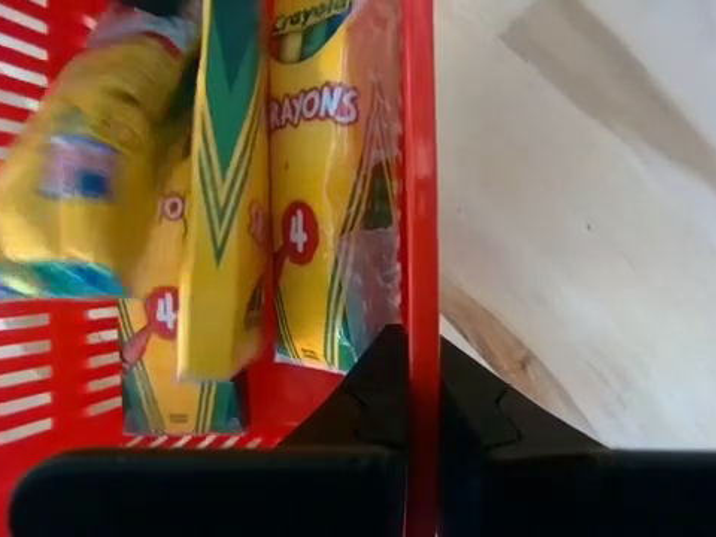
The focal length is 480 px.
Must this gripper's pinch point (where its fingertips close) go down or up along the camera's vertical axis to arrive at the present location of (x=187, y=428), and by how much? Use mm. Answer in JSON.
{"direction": "down", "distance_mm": 22}

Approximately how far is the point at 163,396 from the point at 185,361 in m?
0.034

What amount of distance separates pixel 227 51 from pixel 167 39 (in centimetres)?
2.4

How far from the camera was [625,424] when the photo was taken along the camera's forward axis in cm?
17.2

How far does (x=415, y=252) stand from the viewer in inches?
3.14

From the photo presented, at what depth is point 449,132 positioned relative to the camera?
197mm

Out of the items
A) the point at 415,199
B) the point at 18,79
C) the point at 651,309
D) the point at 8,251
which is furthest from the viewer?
the point at 651,309

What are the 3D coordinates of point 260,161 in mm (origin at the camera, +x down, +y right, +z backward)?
(-24, -22, -110)

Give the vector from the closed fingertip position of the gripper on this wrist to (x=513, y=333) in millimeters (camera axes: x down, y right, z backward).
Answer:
(5, 49, -76)

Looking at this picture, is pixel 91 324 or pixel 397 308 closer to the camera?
pixel 397 308

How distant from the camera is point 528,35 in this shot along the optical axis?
19.1cm

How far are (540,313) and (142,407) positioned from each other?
0.139m

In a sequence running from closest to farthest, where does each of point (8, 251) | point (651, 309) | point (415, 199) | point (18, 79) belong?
point (415, 199) < point (8, 251) < point (18, 79) < point (651, 309)

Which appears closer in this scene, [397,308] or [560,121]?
[397,308]

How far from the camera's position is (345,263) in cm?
10.7

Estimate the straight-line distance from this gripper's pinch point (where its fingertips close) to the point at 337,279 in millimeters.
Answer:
24

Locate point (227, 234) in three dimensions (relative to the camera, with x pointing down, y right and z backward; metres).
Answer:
(-0.007, -0.027, -0.101)

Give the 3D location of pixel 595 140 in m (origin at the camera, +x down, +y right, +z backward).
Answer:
(-0.048, 0.090, -0.181)

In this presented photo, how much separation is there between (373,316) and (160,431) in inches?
2.64

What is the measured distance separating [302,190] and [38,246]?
57 millimetres

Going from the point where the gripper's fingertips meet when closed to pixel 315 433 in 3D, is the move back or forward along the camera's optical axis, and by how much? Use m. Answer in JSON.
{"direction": "back", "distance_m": 0.048}

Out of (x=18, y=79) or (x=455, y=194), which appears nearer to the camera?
(x=18, y=79)

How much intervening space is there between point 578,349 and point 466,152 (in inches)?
3.45

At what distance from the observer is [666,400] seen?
0.553ft

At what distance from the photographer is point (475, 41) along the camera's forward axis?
0.645 feet

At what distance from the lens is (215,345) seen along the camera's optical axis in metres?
0.100

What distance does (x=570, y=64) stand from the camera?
0.185 m
